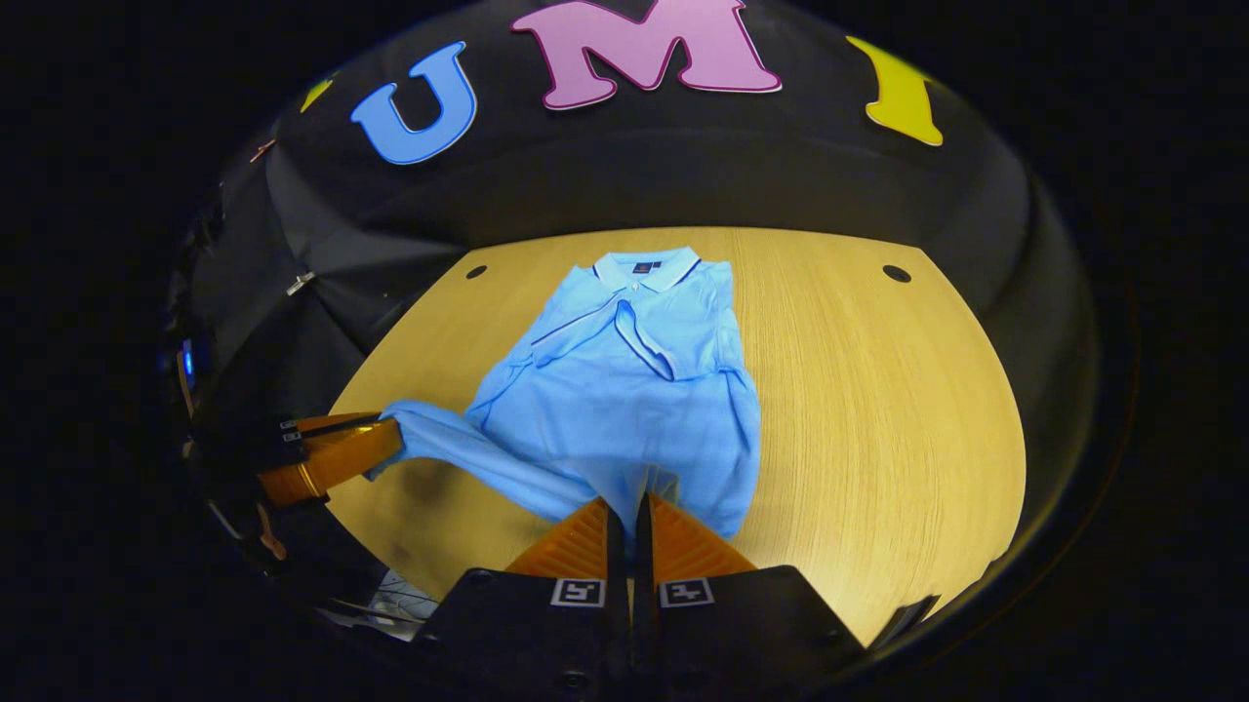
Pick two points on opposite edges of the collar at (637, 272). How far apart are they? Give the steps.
True span ≈ 15.5 cm
Opposite edges: (596, 275), (693, 268)
Span in the image = √((693 − 596)² + (275 − 268)²) = 97 px
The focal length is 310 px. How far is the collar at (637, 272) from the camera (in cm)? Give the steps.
Depth = focal length × true span / span in the image = 310 × 15.5 / 97 = 49.5 cm
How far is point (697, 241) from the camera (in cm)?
52.9
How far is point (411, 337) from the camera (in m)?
0.518
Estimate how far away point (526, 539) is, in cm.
22.3
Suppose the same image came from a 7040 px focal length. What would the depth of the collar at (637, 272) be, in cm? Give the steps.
Depth = focal length × true span / span in the image = 7040 × 15.5 / 97 = 1124.9 cm
